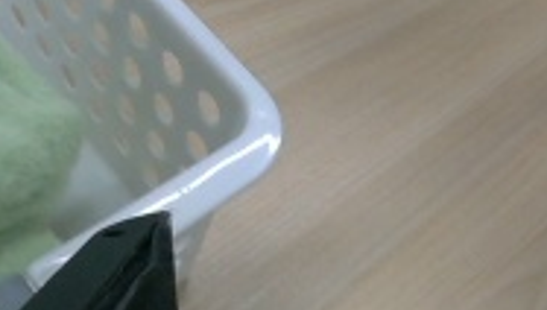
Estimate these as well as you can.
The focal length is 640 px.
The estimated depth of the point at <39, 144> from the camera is 0.168 m.
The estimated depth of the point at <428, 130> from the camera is 0.276 m.
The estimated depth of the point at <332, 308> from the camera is 0.213 m.
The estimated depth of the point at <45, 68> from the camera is 0.227 m.
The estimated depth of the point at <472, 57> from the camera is 0.315 m.
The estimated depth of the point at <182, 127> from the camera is 0.173 m.
